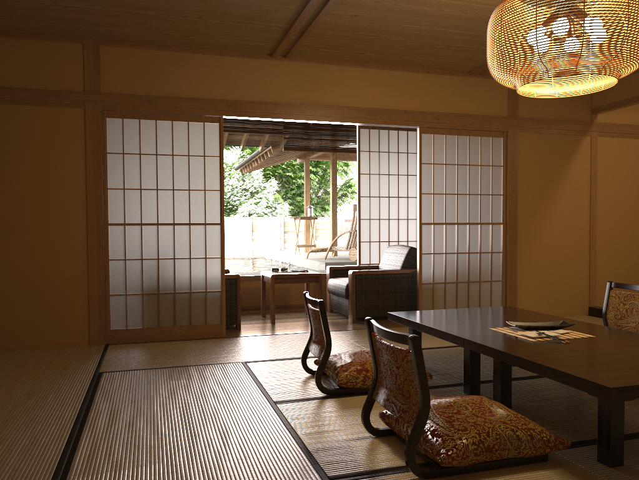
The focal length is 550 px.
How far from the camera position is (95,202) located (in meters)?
4.54

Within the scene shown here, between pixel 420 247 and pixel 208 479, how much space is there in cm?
373

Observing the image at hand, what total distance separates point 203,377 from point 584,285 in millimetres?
4392

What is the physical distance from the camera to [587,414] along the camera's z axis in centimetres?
280

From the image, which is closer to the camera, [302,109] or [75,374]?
[75,374]

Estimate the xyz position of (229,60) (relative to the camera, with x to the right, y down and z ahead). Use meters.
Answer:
(-0.79, -1.66, 4.82)

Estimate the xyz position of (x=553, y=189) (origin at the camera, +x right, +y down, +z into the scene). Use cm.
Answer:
(248, -65, 585)

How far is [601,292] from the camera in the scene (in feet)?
19.9

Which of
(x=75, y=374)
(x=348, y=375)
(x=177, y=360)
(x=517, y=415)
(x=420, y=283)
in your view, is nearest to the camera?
(x=517, y=415)

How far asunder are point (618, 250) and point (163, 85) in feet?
16.6

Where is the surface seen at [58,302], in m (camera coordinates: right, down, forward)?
(-2.11, 0.42, 4.49)

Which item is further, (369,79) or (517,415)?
(369,79)

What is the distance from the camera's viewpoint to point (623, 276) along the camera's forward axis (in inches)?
243

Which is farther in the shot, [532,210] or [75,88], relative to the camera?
[532,210]

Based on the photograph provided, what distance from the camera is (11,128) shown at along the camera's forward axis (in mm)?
4346

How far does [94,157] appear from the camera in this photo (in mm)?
4522

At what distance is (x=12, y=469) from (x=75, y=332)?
2479 millimetres

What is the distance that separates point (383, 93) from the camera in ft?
17.2

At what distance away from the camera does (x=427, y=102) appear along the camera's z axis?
5389 millimetres

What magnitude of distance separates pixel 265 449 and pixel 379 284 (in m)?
3.44

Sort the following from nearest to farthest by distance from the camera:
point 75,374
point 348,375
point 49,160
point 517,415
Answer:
point 517,415 < point 348,375 < point 75,374 < point 49,160

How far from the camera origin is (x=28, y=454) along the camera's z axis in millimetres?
2341

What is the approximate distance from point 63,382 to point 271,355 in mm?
1424
